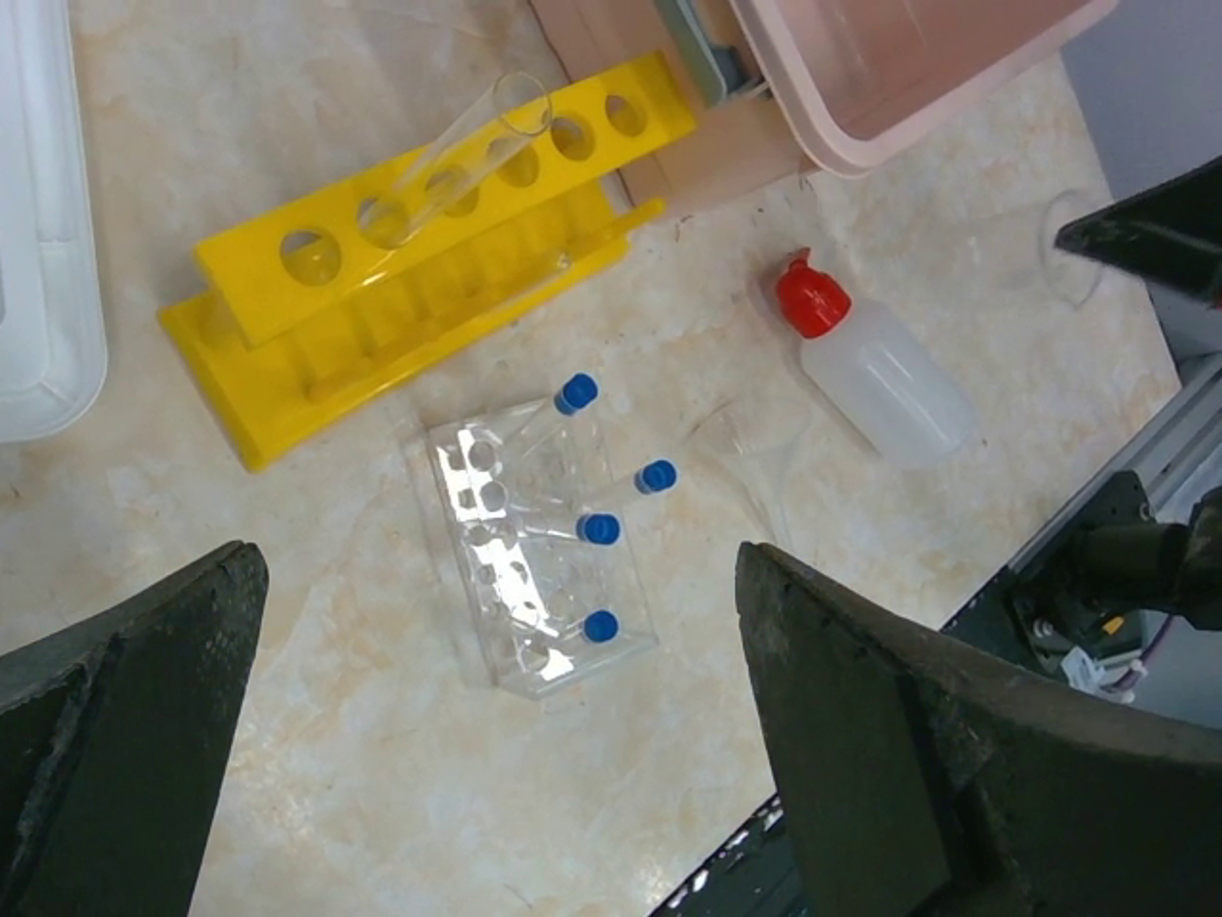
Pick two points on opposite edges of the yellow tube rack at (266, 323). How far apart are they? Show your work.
Real size: about 24.5 cm
Edges: (195, 376), (678, 94)
Size in pixels = sqrt((678 - 195)^2 + (376 - 94)^2) = 559 px
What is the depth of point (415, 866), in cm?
37.8
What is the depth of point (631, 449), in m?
0.453
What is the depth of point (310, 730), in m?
0.362
